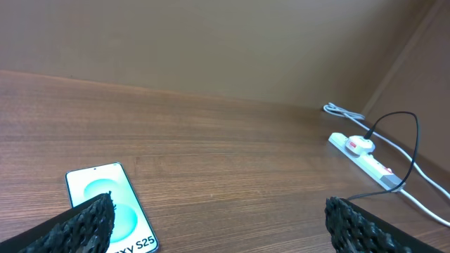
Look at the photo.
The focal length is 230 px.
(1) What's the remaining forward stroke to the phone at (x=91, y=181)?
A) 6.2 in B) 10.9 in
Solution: A
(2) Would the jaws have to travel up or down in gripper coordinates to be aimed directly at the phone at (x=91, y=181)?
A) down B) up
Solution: A
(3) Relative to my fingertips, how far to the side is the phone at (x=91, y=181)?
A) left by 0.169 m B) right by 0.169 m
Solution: A
